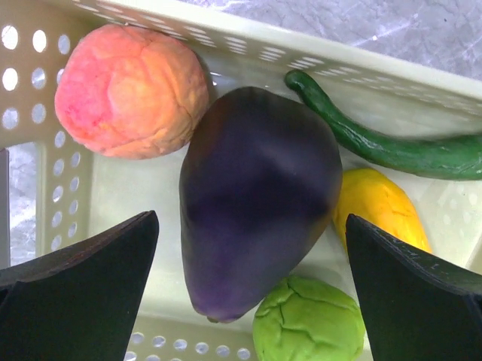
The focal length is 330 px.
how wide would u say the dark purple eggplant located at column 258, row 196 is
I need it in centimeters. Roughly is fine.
7 cm or so.

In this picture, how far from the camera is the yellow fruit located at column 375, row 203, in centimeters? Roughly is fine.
Roughly 18 cm from the viewpoint.

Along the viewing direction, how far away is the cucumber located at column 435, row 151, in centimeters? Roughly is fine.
It's about 18 cm away.

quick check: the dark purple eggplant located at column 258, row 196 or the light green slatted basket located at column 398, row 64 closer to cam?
The light green slatted basket is in front.

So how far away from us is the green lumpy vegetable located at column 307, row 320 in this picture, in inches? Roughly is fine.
About 7 in.

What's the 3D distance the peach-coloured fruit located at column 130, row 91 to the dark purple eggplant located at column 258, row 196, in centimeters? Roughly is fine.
Around 7 cm.

